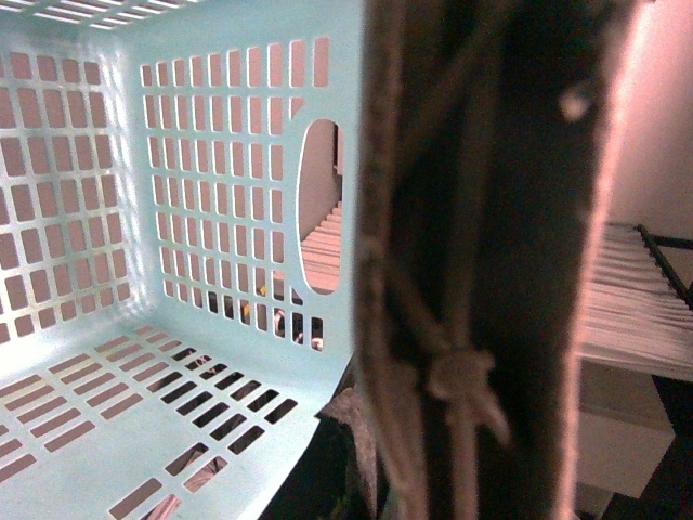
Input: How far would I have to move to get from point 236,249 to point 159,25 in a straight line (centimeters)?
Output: The actual distance between point 236,249 and point 159,25 is close to 14.7 cm.
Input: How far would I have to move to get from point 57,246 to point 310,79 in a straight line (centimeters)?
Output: The actual distance between point 57,246 and point 310,79 is close to 19.9 cm.
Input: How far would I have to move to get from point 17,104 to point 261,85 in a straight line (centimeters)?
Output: The actual distance between point 17,104 and point 261,85 is close to 14.2 cm.
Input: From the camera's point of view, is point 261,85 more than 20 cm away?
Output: yes
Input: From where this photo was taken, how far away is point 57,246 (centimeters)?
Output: In camera coordinates, point 57,246 has a depth of 28.4 cm.
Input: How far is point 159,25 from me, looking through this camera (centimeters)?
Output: The z-distance from the camera to point 159,25 is 26.4 cm.
